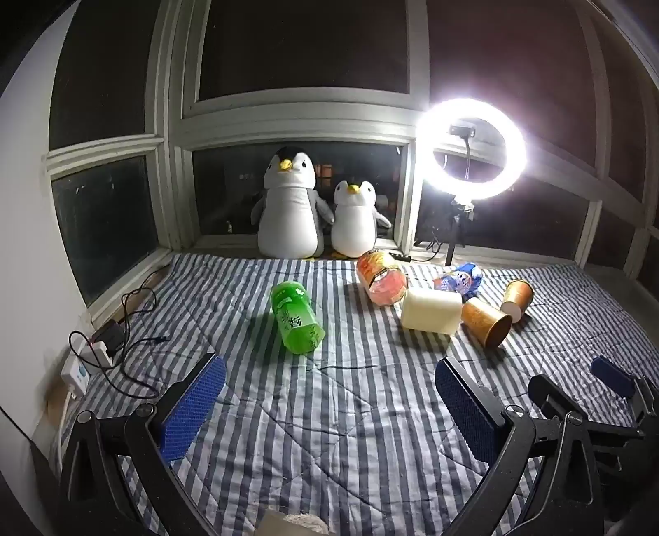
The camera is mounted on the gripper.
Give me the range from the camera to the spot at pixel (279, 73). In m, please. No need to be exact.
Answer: 0.50 metres
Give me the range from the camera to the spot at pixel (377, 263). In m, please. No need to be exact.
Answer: 0.48 metres
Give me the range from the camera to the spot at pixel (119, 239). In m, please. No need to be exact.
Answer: 0.51 metres
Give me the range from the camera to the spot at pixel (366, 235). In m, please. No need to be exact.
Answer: 0.65 metres
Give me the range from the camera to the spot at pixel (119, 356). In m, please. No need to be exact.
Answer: 0.32 metres
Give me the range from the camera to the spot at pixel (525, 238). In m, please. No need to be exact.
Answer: 0.74 metres
